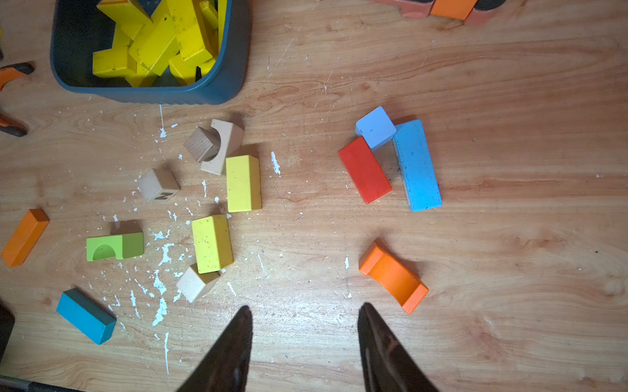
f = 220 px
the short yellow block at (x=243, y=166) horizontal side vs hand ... left
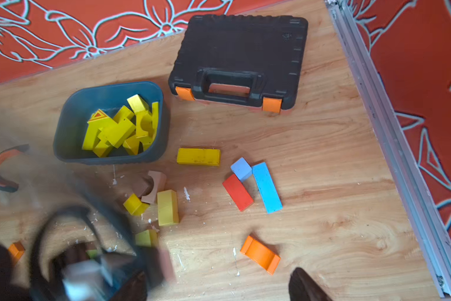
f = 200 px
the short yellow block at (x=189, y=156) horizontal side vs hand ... left
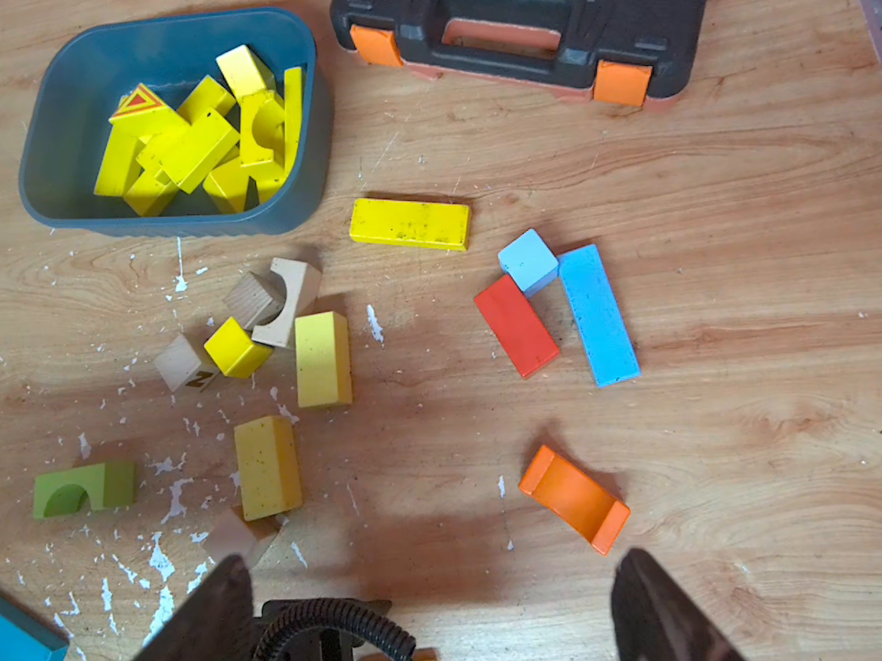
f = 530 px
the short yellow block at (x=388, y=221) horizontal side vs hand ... left
